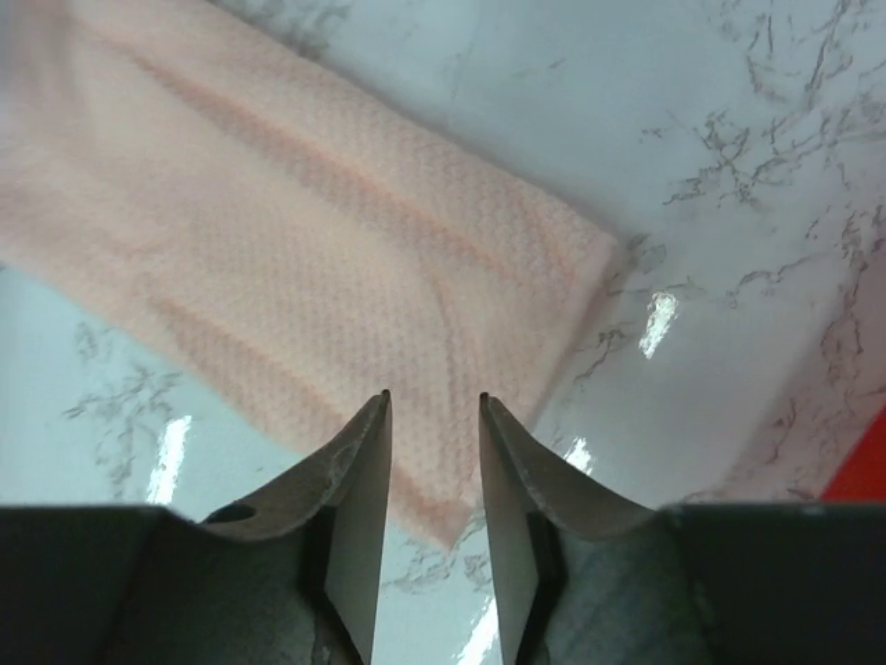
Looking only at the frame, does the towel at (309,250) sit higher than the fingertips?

yes

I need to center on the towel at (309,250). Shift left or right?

left

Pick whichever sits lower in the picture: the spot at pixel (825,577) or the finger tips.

the spot at pixel (825,577)

